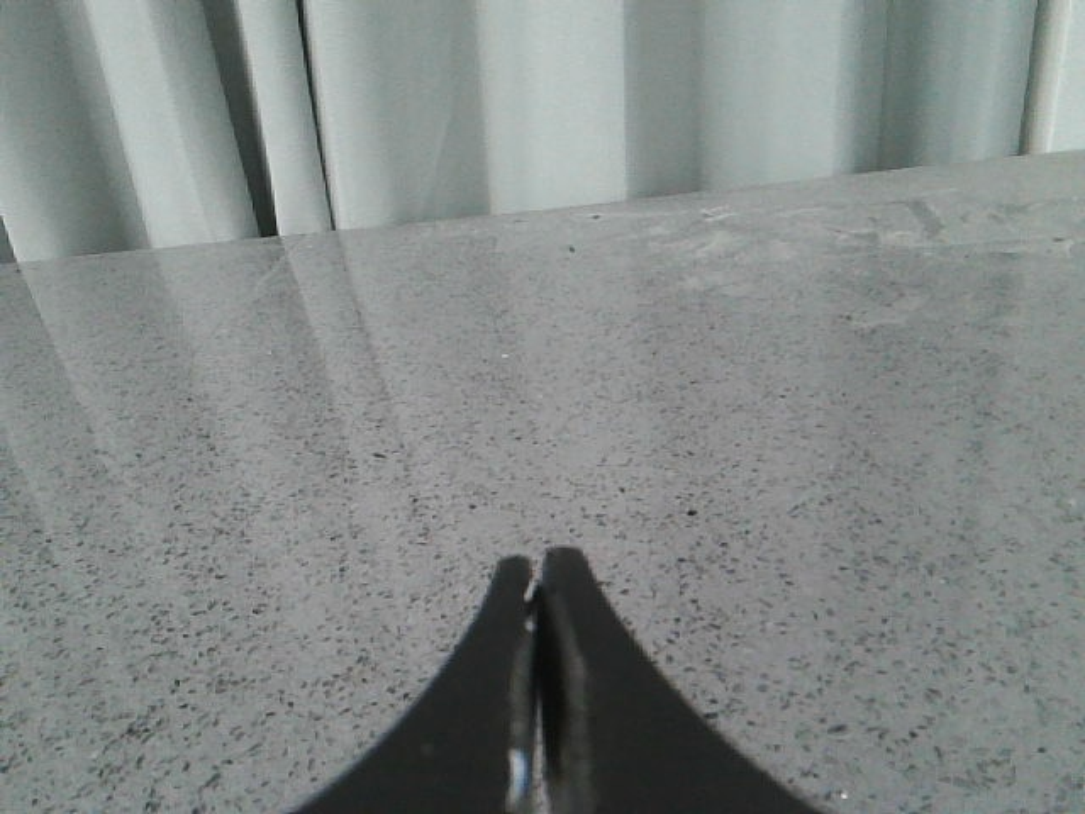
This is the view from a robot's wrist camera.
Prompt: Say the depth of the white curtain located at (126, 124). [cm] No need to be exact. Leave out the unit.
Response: 63

